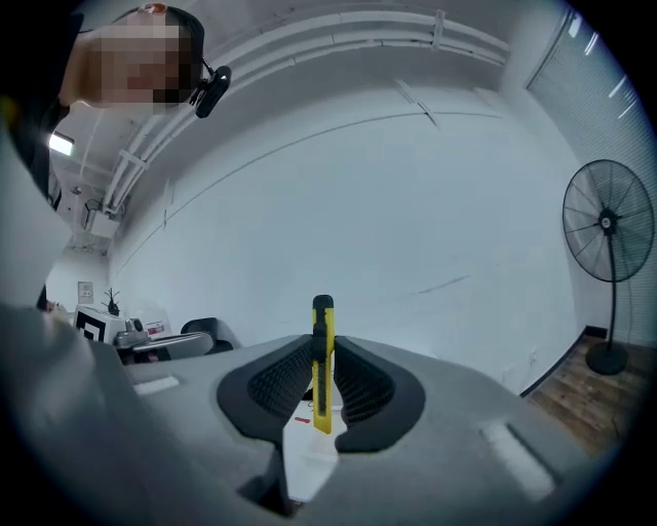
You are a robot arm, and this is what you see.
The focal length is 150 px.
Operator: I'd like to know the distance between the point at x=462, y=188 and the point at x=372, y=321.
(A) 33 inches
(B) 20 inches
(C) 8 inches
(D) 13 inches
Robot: A
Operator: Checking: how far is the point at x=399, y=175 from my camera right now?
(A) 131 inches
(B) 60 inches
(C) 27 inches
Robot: C
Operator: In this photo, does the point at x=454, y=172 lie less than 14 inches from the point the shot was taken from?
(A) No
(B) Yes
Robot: A
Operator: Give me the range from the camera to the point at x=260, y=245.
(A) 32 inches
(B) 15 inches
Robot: A
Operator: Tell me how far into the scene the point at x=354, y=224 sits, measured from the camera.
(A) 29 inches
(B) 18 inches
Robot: A
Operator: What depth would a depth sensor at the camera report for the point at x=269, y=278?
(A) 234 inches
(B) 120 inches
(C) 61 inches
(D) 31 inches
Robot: D
